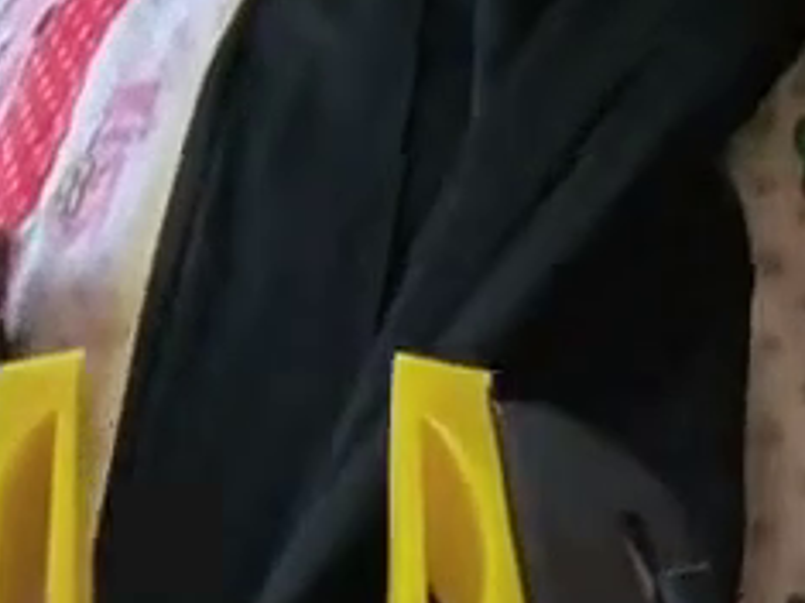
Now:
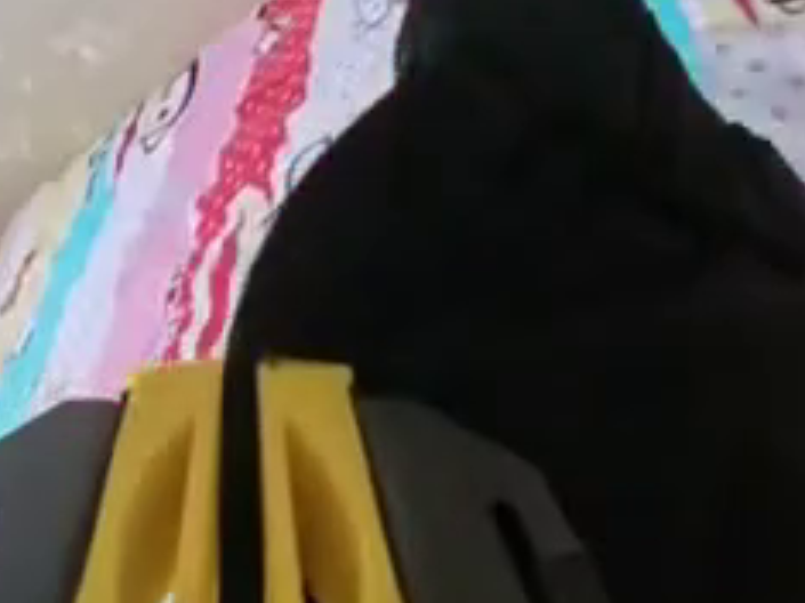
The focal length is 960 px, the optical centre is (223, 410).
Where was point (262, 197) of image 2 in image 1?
out of view
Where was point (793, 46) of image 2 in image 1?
out of view
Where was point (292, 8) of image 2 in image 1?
out of view
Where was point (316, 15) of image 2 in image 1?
out of view
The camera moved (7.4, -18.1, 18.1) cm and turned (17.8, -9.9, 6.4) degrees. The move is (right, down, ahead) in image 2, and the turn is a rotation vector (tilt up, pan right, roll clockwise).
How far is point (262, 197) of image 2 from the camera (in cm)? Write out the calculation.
In image 1: out of view, so can't triangulate
Depth ≈ 69.1 cm
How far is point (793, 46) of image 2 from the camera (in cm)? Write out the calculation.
In image 1: out of view, so can't triangulate
Depth ≈ 36.1 cm
